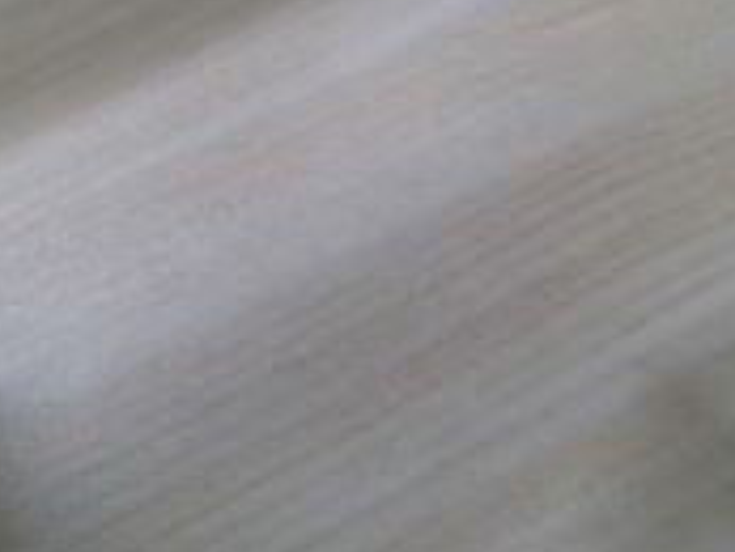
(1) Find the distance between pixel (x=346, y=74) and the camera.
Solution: 7 inches.
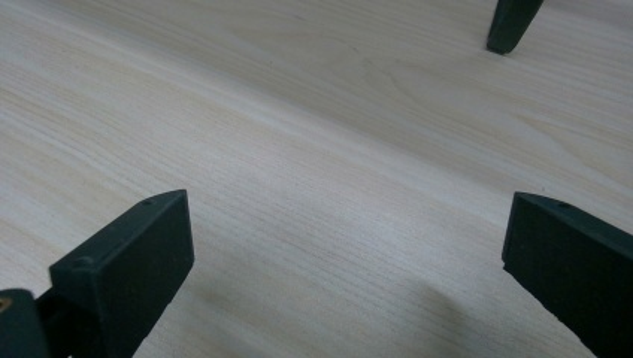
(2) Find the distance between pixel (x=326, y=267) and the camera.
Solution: 6 inches.
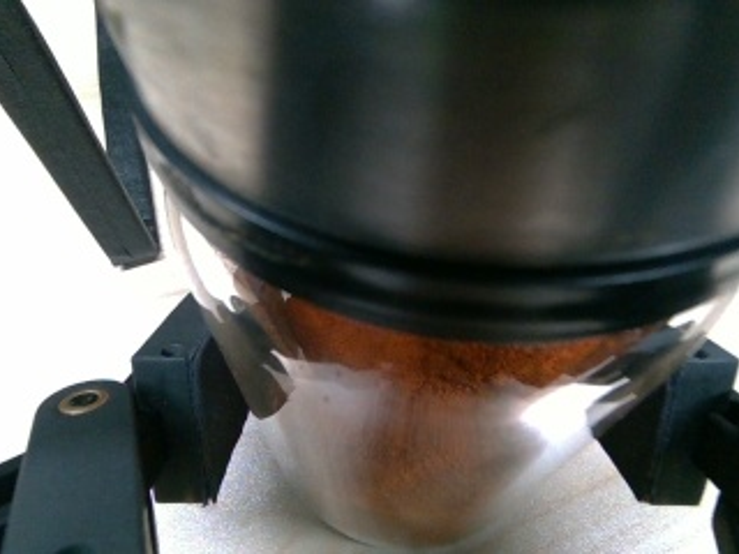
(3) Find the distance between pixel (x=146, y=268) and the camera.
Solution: 8 inches.
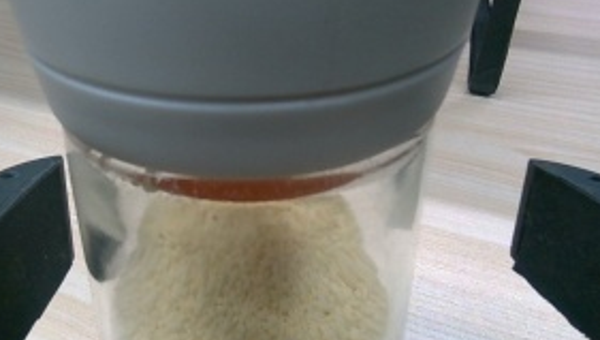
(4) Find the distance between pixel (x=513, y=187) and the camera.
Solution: 10 inches.
